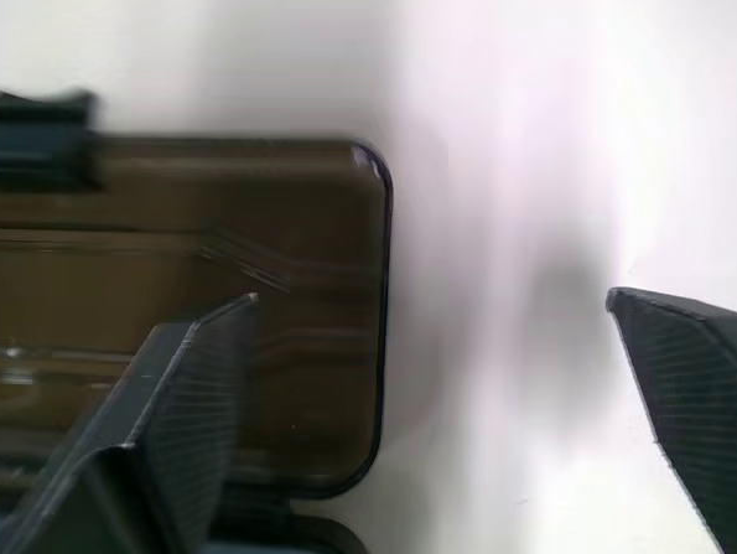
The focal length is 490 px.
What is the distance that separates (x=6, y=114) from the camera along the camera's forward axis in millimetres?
127

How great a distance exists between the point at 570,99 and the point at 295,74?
0.244ft

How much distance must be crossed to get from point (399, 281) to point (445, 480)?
4.9 centimetres

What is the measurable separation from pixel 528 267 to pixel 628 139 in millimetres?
43

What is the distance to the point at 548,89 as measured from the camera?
0.427 ft

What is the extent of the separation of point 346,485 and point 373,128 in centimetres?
8.8

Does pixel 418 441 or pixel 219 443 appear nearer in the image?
pixel 219 443

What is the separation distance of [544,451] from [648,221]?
0.204ft

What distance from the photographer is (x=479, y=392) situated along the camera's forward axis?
0.390 ft

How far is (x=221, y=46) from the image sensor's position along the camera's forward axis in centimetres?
13.9

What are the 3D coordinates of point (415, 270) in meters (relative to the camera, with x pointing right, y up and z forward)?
(0.012, 0.001, 0.121)

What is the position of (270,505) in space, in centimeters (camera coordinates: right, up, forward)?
(-2.1, -4.8, 10.3)

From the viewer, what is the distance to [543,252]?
0.12m

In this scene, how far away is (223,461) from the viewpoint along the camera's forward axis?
7.8 cm

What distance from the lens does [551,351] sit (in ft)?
0.39

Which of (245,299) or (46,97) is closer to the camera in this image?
(245,299)

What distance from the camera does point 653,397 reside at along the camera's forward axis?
86 mm

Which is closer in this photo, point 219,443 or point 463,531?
point 219,443

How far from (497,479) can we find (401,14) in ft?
0.41

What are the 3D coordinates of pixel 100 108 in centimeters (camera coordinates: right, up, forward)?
(-7.4, 4.7, 13.3)

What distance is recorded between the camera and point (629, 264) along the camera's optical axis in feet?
0.39
